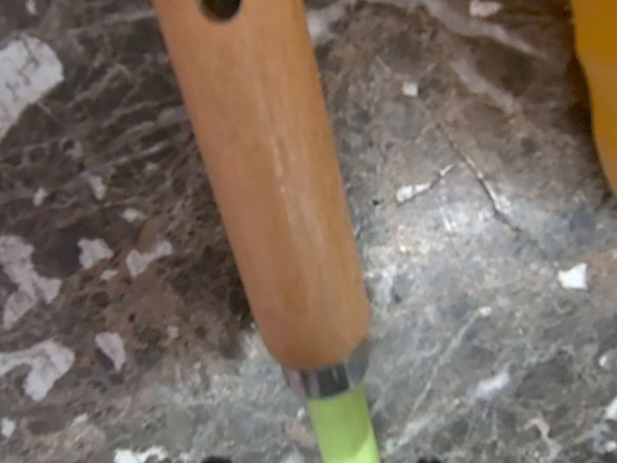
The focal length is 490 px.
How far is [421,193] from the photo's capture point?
109 mm

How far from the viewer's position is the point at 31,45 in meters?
0.092

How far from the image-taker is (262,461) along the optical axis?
0.130m

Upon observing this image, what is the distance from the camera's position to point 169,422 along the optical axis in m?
0.123

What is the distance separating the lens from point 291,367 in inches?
3.83

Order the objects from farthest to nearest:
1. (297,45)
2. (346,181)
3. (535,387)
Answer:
1. (535,387)
2. (346,181)
3. (297,45)

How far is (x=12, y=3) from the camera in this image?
0.089 meters

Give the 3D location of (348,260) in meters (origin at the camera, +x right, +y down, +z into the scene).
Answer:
(0.008, 0.005, 0.092)

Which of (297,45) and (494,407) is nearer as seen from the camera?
(297,45)

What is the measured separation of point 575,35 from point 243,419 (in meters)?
0.109

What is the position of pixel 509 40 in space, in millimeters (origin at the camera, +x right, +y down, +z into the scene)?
(41, -37, 99)

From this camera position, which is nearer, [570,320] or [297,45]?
[297,45]

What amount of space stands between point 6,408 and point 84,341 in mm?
25

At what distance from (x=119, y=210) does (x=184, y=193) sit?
0.014 meters

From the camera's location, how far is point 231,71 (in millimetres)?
74

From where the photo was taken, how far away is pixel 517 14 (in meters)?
0.097

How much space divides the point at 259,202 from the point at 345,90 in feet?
0.105

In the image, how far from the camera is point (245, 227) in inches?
3.38

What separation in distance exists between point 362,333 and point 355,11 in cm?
5.9

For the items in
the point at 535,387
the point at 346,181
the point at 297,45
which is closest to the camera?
the point at 297,45

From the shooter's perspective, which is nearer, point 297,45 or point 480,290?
point 297,45

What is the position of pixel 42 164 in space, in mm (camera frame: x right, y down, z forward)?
(-53, -13, 100)

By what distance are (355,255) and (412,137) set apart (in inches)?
1.11
